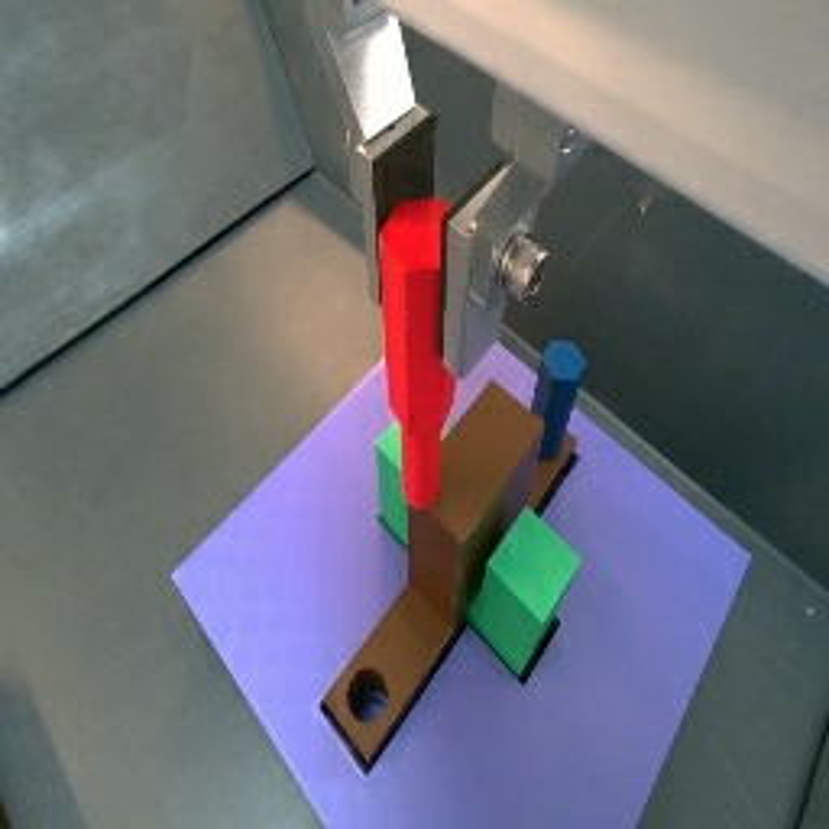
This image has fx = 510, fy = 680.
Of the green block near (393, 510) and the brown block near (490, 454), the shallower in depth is the brown block.
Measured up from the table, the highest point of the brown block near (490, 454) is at 5.3 in.
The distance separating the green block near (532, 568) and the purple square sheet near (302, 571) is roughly 5.0 in.
